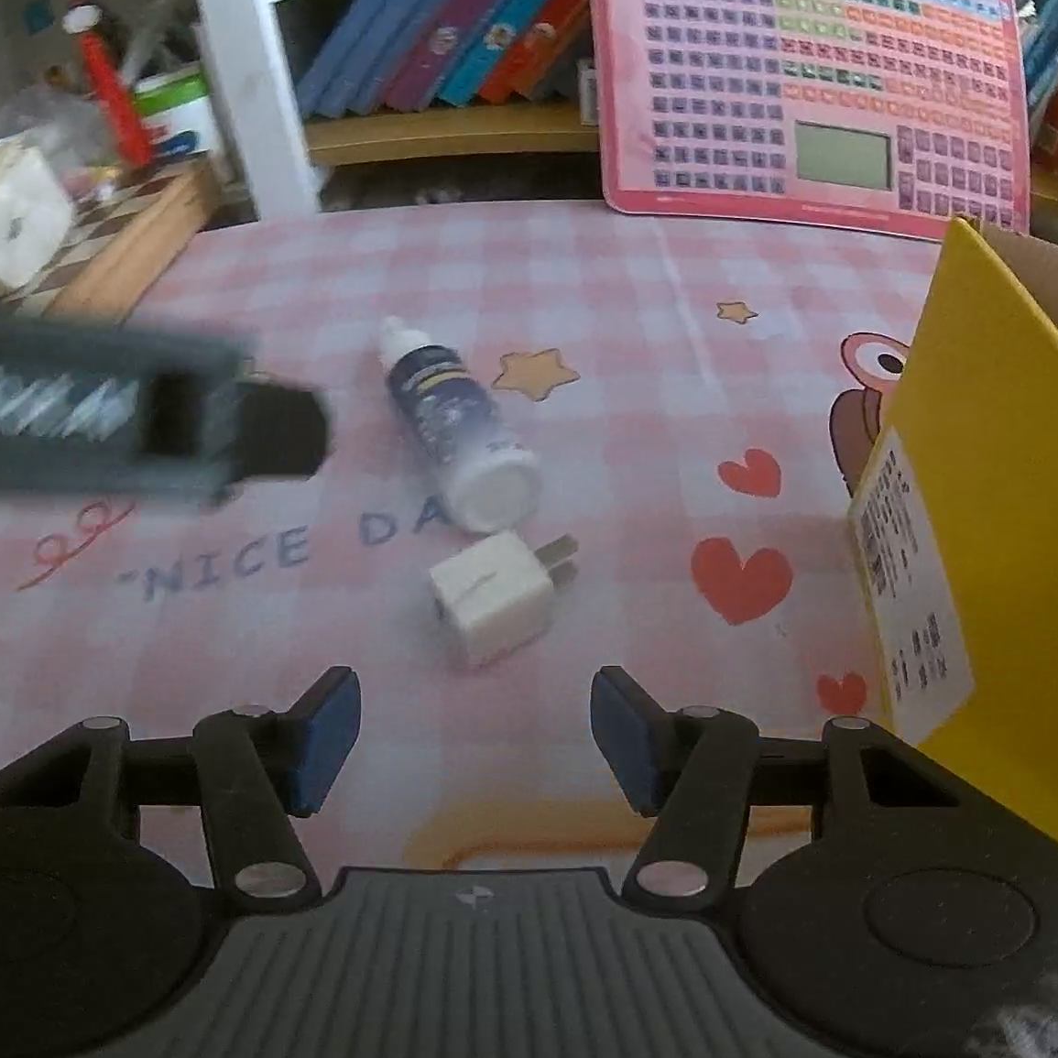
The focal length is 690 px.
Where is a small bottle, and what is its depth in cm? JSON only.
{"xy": [490, 481], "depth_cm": 21.6}
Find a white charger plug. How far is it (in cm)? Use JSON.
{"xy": [495, 588], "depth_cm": 18.9}
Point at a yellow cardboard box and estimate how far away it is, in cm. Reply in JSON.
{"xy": [1040, 605], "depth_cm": 10.2}
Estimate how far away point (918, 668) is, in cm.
15.6
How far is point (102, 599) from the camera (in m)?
0.233
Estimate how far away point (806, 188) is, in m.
0.360
